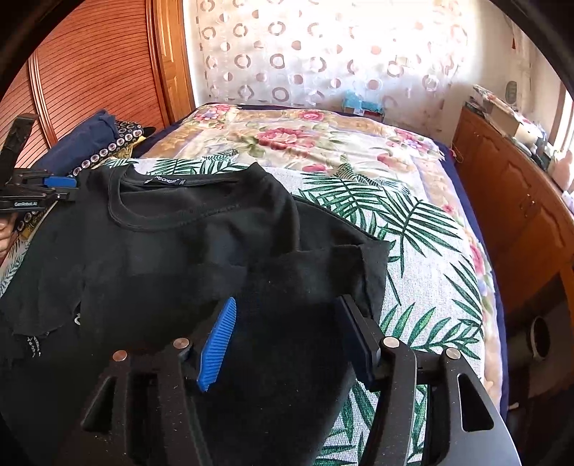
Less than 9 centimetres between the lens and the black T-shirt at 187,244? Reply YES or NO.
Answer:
NO
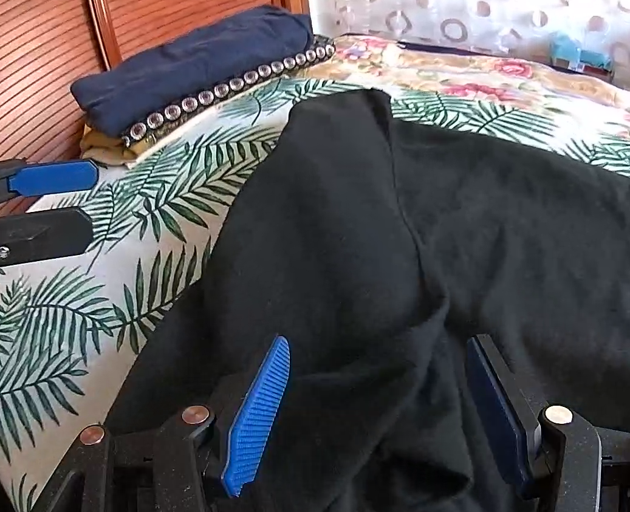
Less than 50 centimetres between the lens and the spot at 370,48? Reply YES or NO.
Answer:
NO
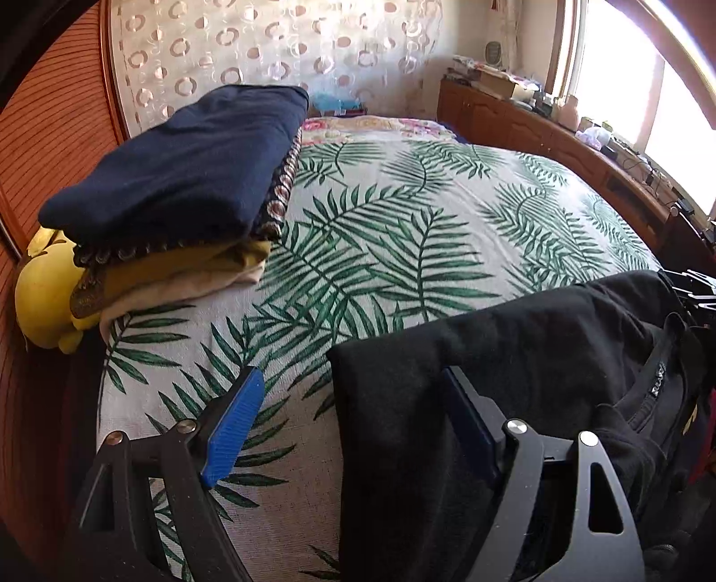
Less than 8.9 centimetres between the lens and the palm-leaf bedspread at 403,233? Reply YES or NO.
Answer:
NO
